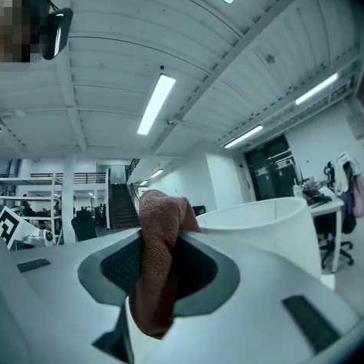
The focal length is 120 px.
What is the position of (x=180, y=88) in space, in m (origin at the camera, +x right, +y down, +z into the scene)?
(0.038, -1.559, 1.621)

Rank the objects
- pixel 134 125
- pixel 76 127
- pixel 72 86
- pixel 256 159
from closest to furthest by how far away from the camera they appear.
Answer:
pixel 72 86
pixel 76 127
pixel 134 125
pixel 256 159

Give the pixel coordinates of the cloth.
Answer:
(157,287)

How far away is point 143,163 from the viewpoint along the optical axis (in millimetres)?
4216

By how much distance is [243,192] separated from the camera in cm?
405.6

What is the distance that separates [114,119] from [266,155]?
5.036 metres

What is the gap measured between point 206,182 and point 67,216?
3.736 meters

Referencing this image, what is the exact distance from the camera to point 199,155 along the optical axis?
362.3cm

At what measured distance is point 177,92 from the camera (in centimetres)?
168.8

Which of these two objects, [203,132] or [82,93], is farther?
[203,132]

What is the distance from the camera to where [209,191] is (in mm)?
3398

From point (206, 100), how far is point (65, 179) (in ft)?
12.029

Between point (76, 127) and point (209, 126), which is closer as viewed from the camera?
point (76, 127)

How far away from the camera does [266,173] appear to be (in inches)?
160.40

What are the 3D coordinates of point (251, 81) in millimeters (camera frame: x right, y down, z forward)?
(1384, -1782, 1621)

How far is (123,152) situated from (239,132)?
11.338 ft

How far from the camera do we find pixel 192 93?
177.9 cm

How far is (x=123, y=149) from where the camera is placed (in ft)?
9.961
